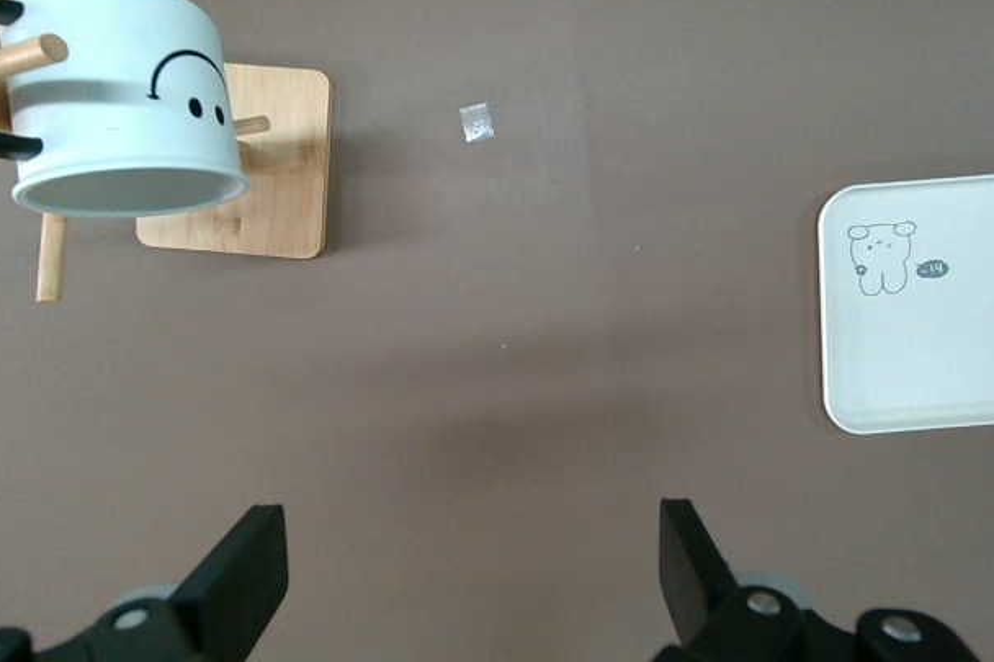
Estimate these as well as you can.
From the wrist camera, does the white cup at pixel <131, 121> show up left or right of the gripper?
That's left.
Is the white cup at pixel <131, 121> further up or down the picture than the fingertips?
The white cup at pixel <131, 121> is further up in the picture.
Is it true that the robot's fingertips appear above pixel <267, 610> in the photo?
Yes.
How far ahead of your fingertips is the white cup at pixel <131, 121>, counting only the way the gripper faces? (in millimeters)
107 mm along the approach axis.
